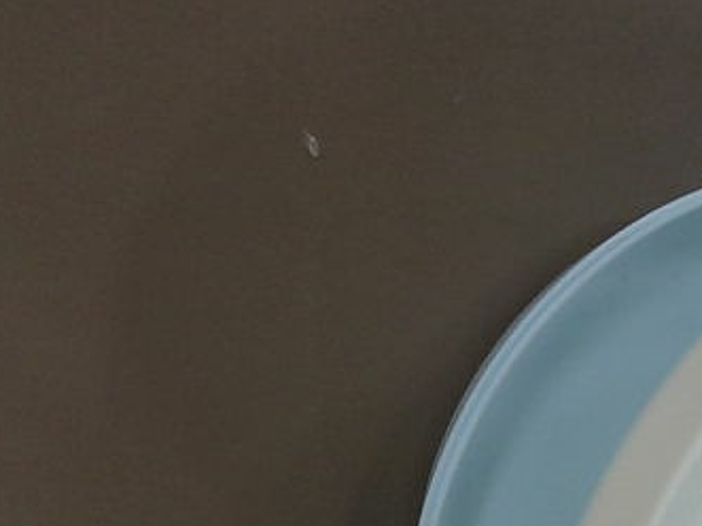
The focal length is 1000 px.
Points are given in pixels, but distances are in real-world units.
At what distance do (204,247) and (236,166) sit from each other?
17mm

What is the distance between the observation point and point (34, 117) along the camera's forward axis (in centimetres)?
19.5

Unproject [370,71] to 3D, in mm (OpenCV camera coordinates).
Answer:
(4, -39, 209)

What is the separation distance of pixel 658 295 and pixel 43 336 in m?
0.13

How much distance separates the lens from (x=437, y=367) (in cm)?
22.0

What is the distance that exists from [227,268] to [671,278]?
9.8 centimetres

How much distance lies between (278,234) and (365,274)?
0.066 feet

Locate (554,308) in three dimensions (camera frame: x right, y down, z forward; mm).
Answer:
(43, 10, 210)

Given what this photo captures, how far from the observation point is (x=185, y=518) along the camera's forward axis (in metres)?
0.21

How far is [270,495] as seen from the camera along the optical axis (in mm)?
213

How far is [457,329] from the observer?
0.721 ft

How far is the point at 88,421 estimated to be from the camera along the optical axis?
7.97 inches

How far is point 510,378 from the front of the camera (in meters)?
0.21

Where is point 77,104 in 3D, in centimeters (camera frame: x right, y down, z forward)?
(-5.0, -2.9, 19.6)

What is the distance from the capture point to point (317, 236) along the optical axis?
0.21m

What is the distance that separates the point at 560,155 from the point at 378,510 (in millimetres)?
89

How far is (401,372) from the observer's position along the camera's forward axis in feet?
0.71

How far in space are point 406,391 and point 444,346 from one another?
1.3 cm
